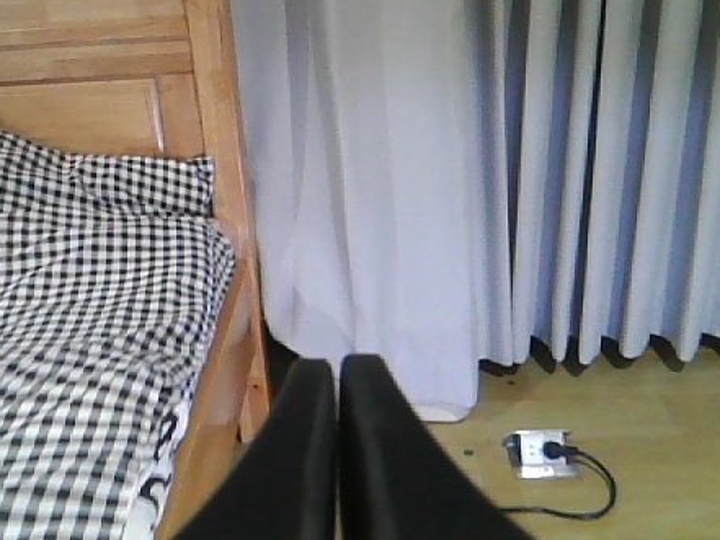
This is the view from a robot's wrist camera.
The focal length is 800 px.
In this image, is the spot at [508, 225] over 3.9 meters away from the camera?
No
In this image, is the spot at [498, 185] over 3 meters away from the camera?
No
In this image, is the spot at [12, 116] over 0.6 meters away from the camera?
Yes
